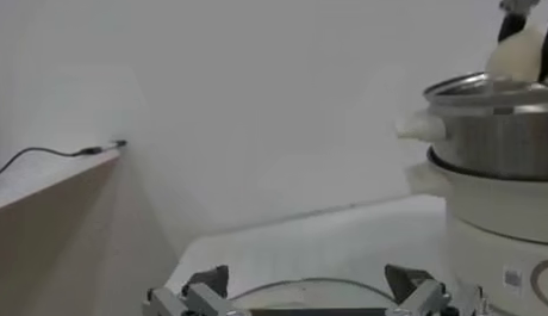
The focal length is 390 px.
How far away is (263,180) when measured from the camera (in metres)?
0.763

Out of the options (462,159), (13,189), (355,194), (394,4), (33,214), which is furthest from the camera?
(33,214)

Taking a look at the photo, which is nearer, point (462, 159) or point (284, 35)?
point (462, 159)

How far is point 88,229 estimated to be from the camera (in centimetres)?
82.0

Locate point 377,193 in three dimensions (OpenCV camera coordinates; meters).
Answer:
(0.199, 0.069, 0.745)

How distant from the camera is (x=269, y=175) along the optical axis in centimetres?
76.0

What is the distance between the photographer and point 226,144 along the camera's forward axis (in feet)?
2.483

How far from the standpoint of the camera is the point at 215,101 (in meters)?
0.744

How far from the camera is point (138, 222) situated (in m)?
0.806

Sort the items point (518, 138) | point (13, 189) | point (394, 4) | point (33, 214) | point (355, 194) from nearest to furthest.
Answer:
point (518, 138), point (13, 189), point (394, 4), point (355, 194), point (33, 214)

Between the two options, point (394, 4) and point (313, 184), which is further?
point (313, 184)

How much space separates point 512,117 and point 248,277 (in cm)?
40.9

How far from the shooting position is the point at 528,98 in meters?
0.287

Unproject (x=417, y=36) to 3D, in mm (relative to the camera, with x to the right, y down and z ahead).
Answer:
(251, -211, 685)

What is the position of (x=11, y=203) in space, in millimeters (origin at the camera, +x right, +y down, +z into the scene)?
(-324, 56, 488)

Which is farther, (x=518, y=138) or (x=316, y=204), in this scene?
(x=316, y=204)

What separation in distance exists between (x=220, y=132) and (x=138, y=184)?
0.657 ft

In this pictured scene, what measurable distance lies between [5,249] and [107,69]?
463mm

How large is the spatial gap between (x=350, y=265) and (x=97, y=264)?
0.575 meters

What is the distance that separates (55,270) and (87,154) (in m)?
0.321

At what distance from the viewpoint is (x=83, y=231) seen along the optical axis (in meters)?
0.823

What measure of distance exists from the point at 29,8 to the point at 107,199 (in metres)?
0.380

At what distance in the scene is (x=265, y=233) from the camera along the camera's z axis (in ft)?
2.359
